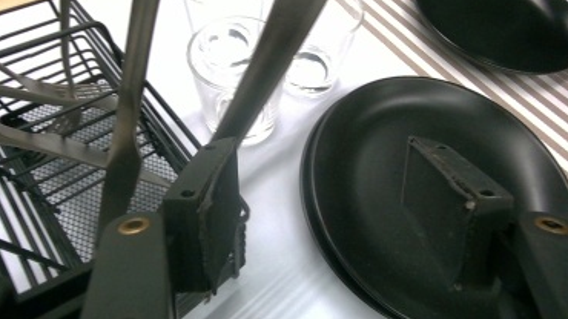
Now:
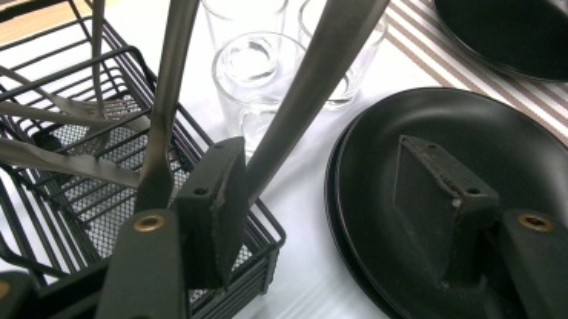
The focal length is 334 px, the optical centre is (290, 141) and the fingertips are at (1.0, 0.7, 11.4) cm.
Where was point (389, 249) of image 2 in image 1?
[362, 233]
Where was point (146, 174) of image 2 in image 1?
[115, 154]
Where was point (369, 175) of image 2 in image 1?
[344, 162]
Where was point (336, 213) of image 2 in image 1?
[311, 199]
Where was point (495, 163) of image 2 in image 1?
[467, 151]
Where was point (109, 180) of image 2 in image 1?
[78, 159]
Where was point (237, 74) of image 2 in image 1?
[216, 62]
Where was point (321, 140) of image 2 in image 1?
[299, 127]
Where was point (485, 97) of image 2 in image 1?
[460, 86]
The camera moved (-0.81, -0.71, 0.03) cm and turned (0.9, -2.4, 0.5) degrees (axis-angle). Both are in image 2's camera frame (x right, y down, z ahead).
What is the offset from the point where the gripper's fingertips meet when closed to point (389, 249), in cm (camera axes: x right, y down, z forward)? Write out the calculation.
Same point in image 1: (362, 233)
Lens distortion: small
Without the rotation = (362, 233) rotated by (-0.9, 2.4, -0.5) degrees = (378, 239)
Shift in x = 378 - 389 = -11 px
Pixels from centre = 378 - 290 = 88 px
Depth = (focal length × move right - pixels from centre × move ahead) / shift = (334 × (-0.81) - 88 × 0.03) / (-11) = (-270.54 - 2.64) / (-11) = -273.18 / (-11) = 24.8 cm
Right of the camera = (x - centre x) × depth / focal length = (389 - 290) × 24.8 / 334 = 7.4 cm
Down from the camera = (y - centre y) × depth / focal length = (249 - 141) × 24.8 / 334 = 8.0 cm
From the fingertips = (right, down, depth) - fingertips = (7.4, 8.0, 24.8) - (1.0, 0.7, 11.4) = (6.4, 7.3, 13.4) cm
Between the fingers? no
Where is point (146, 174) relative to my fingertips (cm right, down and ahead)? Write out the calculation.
Same point in image 1: (115, 154)
Lens distortion: small, but the parallax is too slight for a reliable depth
Depth ≈ 17.5 cm
Right of the camera = (x - centre x) × depth / focal length = (146 - 290) × 17.5 / 334 = -7.5 cm
Down from the camera = (y - centre y) × depth / focal length = (174 - 141) × 17.5 / 334 = 1.7 cm
From the fingertips = (right, down, depth) - fingertips = (-7.5, 1.7, 17.5) - (1.0, 0.7, 11.4) = (-8.5, 1.0, 6.1) cm
Between the fingers? no
